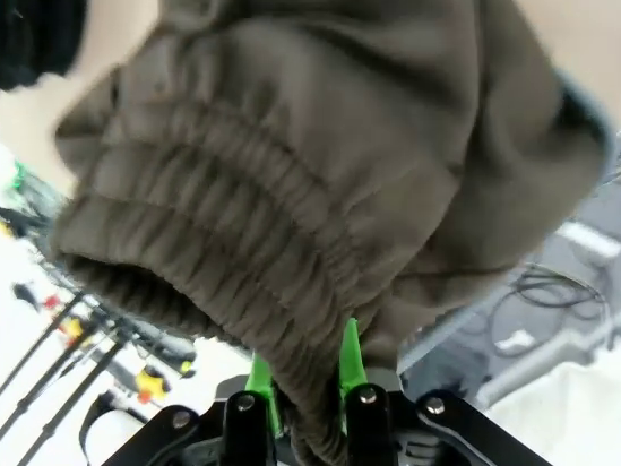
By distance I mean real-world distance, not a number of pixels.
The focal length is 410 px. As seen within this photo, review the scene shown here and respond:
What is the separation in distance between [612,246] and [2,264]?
2.182 m

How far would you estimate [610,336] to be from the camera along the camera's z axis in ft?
4.109

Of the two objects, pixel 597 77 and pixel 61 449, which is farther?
pixel 61 449

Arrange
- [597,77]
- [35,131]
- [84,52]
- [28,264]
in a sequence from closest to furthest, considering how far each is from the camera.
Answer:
[597,77]
[84,52]
[35,131]
[28,264]

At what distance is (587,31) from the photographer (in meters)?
0.201

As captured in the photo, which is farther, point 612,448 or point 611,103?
point 612,448

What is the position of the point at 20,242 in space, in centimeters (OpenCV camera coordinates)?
(-92.2, 2.5, 108.4)

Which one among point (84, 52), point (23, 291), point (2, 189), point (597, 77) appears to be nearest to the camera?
point (597, 77)

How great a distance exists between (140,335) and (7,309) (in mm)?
791

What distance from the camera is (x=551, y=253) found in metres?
1.250

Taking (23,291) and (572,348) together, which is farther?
(572,348)

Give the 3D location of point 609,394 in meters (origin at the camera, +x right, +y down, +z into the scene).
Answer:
(1.030, 0.556, 1.078)

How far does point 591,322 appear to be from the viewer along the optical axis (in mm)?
1314

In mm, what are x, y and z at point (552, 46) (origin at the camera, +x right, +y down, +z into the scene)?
(157, -123, 218)

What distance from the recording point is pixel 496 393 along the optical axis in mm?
1648

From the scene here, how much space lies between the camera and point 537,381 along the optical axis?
1.475 metres

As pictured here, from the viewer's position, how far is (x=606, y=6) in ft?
0.607

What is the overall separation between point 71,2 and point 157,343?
2.955 feet

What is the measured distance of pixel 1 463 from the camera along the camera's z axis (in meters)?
1.036

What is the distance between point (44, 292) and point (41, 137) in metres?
0.838

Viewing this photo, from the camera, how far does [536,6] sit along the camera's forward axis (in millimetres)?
208

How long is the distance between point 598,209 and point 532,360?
2.478ft

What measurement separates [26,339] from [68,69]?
4.442 feet
